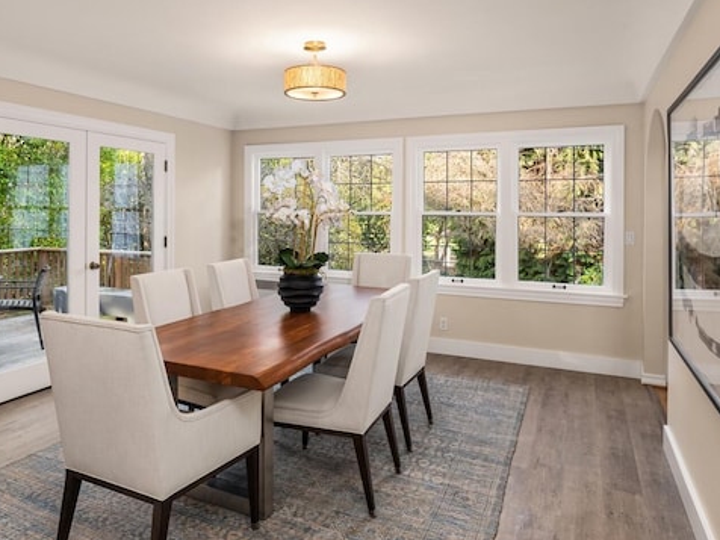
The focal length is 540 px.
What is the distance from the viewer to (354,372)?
91.7 inches

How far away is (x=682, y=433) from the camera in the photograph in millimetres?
2753

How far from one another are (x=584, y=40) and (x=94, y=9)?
2898 mm

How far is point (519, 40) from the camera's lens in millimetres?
3429

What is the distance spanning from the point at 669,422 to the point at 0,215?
4.31 meters

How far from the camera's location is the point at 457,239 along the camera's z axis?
5174 millimetres

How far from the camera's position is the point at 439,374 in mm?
4535

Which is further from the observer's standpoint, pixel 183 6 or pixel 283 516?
pixel 183 6

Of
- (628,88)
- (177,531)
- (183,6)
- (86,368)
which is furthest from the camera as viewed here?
(628,88)

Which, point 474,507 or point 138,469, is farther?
point 474,507

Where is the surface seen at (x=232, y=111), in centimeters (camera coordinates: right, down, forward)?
(-136, -169, 563)

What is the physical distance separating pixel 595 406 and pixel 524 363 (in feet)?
3.47

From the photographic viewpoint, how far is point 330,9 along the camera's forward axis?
2.82 m

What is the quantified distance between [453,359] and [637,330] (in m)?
1.51

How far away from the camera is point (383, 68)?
13.1 feet

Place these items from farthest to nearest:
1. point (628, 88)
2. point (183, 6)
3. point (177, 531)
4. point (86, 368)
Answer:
1. point (628, 88)
2. point (183, 6)
3. point (177, 531)
4. point (86, 368)

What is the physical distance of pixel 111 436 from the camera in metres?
1.79

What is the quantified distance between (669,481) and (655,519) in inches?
16.4

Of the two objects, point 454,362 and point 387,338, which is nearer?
point 387,338

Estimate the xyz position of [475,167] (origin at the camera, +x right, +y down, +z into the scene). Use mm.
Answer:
(1050, -945, 5042)

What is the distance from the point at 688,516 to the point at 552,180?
9.86 ft

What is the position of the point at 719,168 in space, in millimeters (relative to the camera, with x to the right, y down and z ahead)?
(1145, -326, 1820)

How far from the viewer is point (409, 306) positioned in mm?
3021
